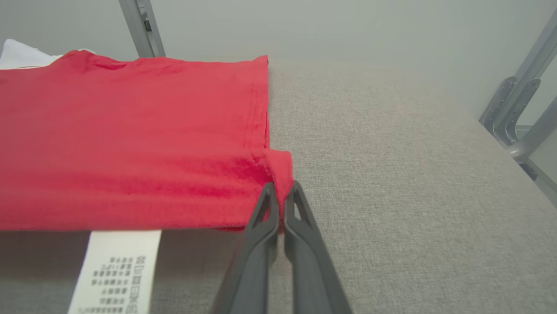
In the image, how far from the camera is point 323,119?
252 millimetres

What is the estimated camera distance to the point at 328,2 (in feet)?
1.90

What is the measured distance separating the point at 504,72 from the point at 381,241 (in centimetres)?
78.1

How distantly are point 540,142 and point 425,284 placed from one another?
0.73m

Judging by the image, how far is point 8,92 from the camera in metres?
0.23

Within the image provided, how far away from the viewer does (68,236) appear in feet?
0.49

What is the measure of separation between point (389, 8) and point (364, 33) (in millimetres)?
71

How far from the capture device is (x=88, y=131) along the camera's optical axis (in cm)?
18.7

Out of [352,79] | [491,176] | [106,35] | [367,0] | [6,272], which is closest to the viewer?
[6,272]

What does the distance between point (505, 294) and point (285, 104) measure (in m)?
0.23

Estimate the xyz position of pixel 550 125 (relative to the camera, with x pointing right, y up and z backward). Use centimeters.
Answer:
(64.0, 7.5, -56.7)

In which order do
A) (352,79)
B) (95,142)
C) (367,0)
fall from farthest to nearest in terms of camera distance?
1. (367,0)
2. (352,79)
3. (95,142)

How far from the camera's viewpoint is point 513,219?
7.07 inches

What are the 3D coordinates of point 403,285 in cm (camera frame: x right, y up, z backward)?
(7.2, -7.3, -13.9)

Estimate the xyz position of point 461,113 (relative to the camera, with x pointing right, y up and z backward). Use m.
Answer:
(0.216, 0.052, -0.295)

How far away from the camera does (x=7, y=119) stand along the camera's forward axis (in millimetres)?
194

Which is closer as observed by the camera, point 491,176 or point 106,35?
point 491,176

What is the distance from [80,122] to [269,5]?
20.87 inches

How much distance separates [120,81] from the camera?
0.26 metres

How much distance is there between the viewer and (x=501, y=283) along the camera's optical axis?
5.67 inches

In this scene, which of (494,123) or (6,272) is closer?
(6,272)

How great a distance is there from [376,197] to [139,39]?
72.3 centimetres
